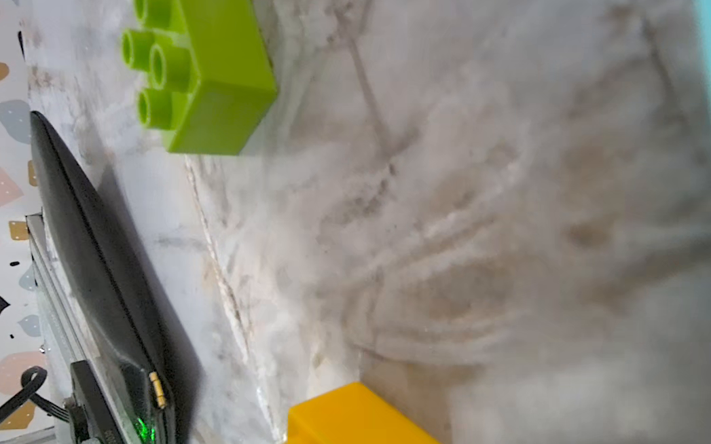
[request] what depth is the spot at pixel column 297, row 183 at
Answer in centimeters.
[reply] 12.4 cm.
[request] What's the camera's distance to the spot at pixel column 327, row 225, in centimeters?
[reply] 11.5 cm.
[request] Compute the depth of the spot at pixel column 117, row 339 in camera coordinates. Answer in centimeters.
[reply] 20.9 cm.
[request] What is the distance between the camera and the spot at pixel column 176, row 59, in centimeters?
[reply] 11.9 cm.
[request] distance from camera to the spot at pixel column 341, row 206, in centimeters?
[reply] 11.0 cm.
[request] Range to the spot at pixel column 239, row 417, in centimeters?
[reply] 16.9 cm.
